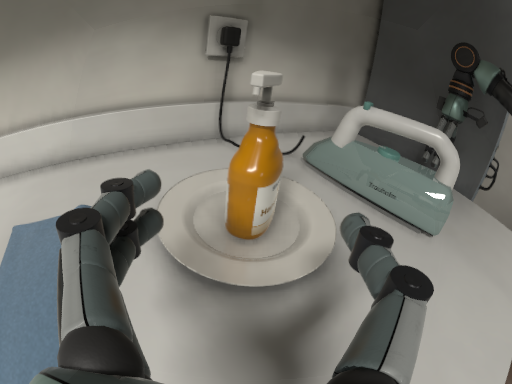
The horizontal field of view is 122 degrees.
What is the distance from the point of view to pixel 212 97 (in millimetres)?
472

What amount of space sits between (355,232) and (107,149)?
44.6 centimetres

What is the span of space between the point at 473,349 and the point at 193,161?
481mm

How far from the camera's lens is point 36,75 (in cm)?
25.6

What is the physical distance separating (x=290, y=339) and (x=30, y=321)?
22.7 centimetres

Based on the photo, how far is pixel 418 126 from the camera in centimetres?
28.7

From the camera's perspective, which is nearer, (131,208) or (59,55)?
(131,208)

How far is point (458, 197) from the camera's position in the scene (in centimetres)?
43.1

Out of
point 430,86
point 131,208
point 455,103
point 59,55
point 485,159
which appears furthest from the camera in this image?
point 430,86

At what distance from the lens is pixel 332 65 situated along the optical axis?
1.907 feet

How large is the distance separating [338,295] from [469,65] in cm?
50.5

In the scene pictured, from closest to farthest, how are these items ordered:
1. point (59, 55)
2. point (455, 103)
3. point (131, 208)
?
1. point (131, 208)
2. point (59, 55)
3. point (455, 103)

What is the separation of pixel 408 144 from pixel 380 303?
71.1 cm

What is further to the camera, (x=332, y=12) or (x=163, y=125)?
(x=332, y=12)

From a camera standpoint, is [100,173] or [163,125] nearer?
[100,173]

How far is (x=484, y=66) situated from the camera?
0.27 m

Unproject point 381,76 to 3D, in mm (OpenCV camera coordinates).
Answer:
(400, -368, 630)

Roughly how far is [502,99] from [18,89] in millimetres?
903

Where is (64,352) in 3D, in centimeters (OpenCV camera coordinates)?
(-3.5, 3.0, 2.7)

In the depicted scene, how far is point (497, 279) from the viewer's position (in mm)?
214

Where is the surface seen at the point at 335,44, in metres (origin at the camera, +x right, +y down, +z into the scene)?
(0.218, -0.405, 0.547)

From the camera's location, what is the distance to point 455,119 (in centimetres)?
35.7

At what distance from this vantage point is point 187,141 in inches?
18.75
